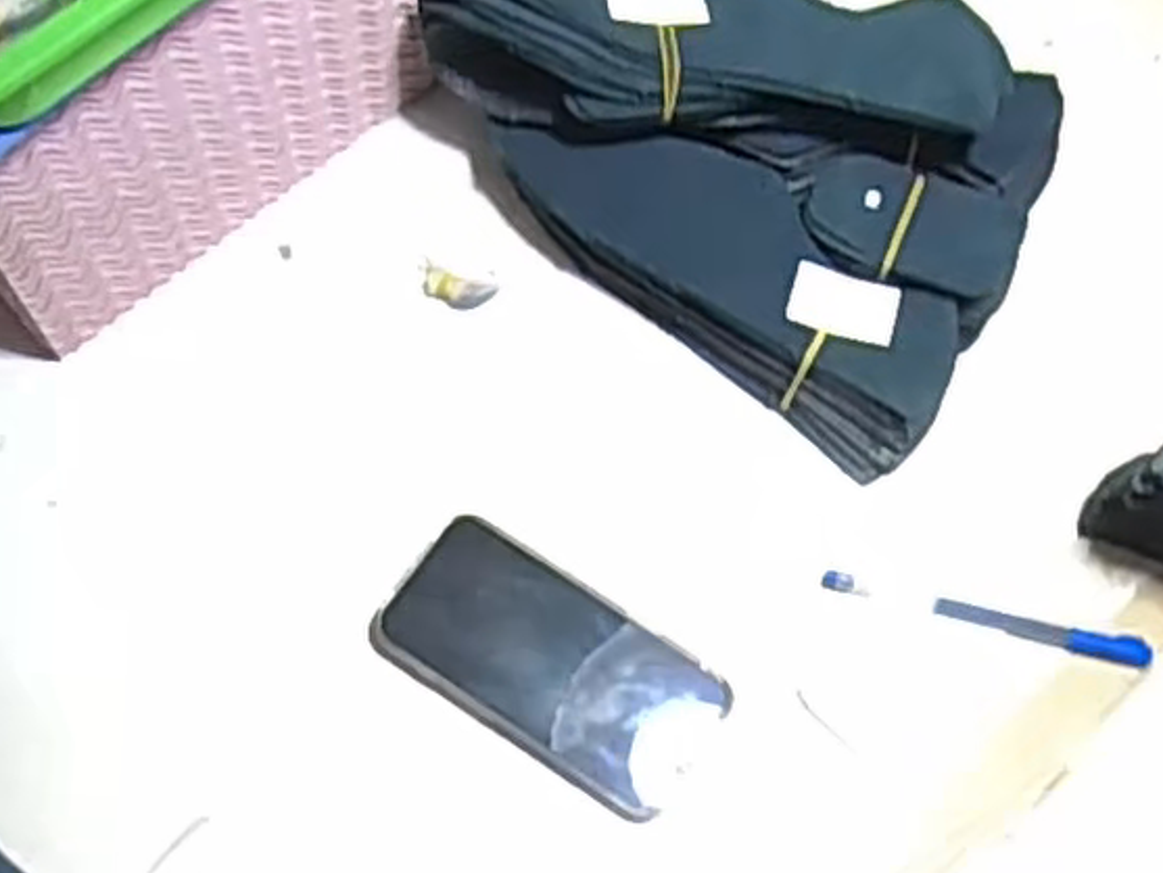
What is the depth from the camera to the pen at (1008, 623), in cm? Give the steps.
Edge pixels: (822, 576), (1156, 659)
Physical span parallel to the image plane ≈ 15.2 cm
Span in the image = √((1156 − 822)² + (659 − 576)²) = 344 px
Focal length ≈ 1320 px
Distance = focal length × physical span ÷ span in the image = 1320 × 15.2 ÷ 344 = 58.3 cm
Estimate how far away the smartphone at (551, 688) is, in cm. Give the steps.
Edge pixels: (406, 573), (690, 762)
Physical span parallel to the image plane ≈ 14.8 cm
Span in the image = √((690 − 406)² + (762 − 573)²) = 341 px
Distance = focal length × physical span ÷ span in the image = 1320 × 14.8 ÷ 341 = 57.3 cm
